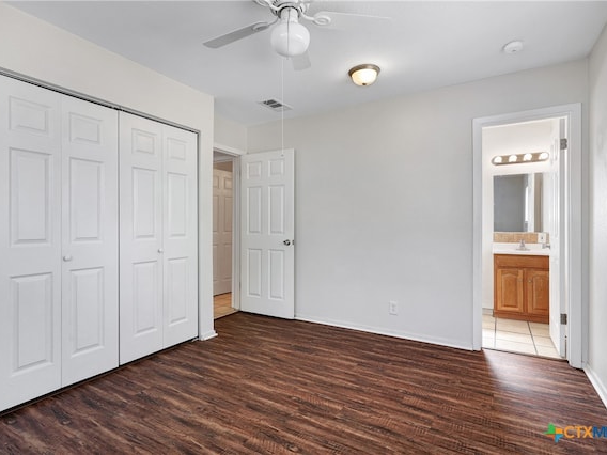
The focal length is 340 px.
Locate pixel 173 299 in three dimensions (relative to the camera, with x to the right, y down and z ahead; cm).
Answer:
(-121, 67, 312)

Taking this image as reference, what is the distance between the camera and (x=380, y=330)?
3.61 meters

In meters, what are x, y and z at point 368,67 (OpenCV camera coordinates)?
(0.52, -1.30, 2.78)

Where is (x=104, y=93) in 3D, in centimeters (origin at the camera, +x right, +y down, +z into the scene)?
(-150, -101, 251)

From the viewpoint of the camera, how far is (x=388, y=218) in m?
3.56

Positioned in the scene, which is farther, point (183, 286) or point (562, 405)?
point (183, 286)

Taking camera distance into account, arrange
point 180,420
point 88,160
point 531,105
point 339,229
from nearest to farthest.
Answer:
point 180,420, point 88,160, point 531,105, point 339,229

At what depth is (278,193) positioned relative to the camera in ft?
13.6

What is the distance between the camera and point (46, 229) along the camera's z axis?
2.19m

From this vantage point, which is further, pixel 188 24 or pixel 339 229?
pixel 339 229

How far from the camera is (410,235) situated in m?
3.44

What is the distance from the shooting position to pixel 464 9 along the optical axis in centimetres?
209

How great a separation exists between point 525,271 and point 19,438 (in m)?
4.82

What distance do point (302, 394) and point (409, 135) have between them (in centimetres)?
259

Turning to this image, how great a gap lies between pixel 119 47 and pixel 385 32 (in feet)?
6.33

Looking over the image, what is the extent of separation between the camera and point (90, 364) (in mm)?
2452

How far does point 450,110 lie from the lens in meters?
3.25

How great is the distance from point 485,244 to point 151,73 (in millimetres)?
4345

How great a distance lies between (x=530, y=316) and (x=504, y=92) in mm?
2629

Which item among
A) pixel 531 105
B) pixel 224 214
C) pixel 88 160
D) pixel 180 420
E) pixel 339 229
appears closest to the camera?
pixel 180 420

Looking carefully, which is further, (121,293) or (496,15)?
(121,293)

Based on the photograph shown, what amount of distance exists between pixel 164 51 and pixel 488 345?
151 inches

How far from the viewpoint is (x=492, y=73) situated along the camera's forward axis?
9.79 ft
